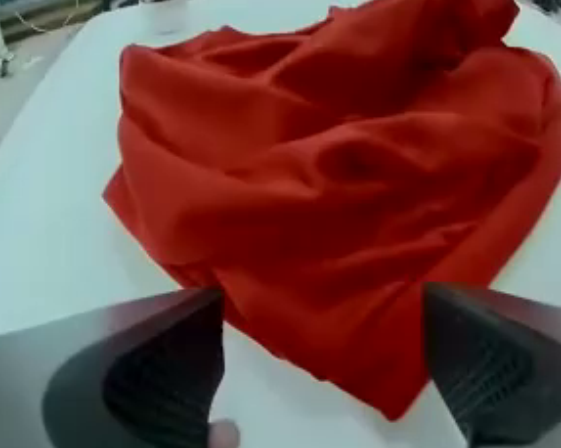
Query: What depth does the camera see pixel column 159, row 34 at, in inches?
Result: 12.0 in
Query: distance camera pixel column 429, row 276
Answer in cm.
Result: 12.9 cm
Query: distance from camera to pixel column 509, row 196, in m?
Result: 0.142 m
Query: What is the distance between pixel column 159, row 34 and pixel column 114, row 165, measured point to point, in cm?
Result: 20.6 cm
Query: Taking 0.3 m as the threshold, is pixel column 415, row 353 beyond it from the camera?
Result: Nope
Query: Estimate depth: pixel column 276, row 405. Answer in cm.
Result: 13.2 cm
